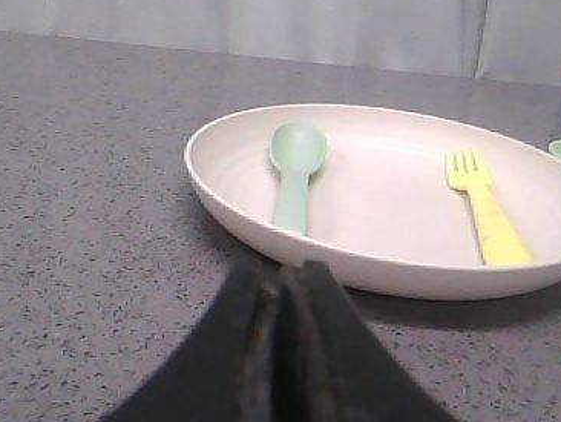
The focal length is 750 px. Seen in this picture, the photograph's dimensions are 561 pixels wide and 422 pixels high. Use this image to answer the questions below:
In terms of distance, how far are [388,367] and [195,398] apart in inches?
0.91

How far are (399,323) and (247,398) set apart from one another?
0.250 metres

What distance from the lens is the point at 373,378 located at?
8.5cm

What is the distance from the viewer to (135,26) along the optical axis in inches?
29.30

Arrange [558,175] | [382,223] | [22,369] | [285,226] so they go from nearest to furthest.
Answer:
[22,369] < [285,226] < [382,223] < [558,175]

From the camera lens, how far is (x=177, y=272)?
34.1cm

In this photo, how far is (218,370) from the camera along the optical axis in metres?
0.086

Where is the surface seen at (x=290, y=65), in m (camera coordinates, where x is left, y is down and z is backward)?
(-0.010, -0.145, -0.737)

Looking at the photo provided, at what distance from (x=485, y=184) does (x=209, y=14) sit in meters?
0.397

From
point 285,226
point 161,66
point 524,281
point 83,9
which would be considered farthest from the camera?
point 83,9

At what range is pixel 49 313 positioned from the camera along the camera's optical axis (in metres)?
0.302

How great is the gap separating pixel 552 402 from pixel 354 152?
238 millimetres

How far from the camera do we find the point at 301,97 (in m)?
0.629

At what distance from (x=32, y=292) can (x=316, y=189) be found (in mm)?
176

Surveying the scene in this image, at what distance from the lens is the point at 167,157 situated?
18.60 inches

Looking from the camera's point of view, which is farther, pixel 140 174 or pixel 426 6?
pixel 426 6

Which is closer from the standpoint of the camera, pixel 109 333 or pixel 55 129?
pixel 109 333

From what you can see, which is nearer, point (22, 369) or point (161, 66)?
point (22, 369)

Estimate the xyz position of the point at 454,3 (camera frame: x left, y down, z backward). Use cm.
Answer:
(-17.5, -20.8, -74.0)

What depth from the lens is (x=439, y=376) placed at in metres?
0.289

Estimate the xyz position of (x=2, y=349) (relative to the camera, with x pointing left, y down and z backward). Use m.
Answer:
(0.100, 0.049, -0.279)

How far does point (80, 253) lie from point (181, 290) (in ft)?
0.182

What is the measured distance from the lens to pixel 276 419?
0.112m
